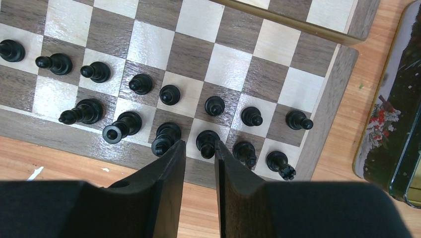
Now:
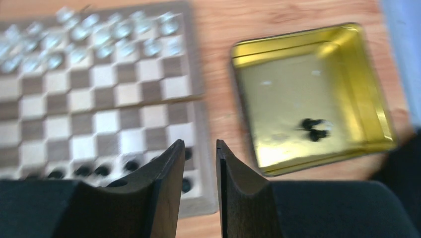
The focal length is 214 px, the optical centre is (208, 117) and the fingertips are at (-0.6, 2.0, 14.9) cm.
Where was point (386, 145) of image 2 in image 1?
out of view
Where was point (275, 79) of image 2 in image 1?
out of view
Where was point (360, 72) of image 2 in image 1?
out of view
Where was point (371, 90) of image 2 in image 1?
out of view
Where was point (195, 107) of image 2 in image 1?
[340, 56]
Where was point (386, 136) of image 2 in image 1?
out of view
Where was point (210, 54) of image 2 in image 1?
out of view
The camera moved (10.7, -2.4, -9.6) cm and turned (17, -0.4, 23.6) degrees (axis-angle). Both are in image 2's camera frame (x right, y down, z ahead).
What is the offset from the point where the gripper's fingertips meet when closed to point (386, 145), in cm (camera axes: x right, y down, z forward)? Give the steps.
Same point in image 1: out of view, so can't triangulate
Depth ≈ 25.9 cm
Right of the camera ≈ 21.8 cm
Down from the camera ≈ 3.4 cm
Offset = (right, down, depth) - fingertips = (21.8, 3.4, 25.9) - (-0.6, 2.0, 14.9) = (22.4, 1.4, 11.0) cm
Between the fingers? no
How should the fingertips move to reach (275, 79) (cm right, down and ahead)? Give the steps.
Same point in image 1: out of view, so can't triangulate
Depth ≈ 31.2 cm
Right of the camera = (x - centre x) · depth / focal length = (275 - 208) · 31.2 / 214 = 9.8 cm
Down from the camera = (y - centre y) · depth / focal length = (79 - 117) · 31.2 / 214 = -5.5 cm
Offset = (right, down, depth) - fingertips = (9.8, -5.5, 31.2) - (-0.6, 2.0, 14.9) = (10.4, -7.5, 16.3) cm
Between the fingers? no
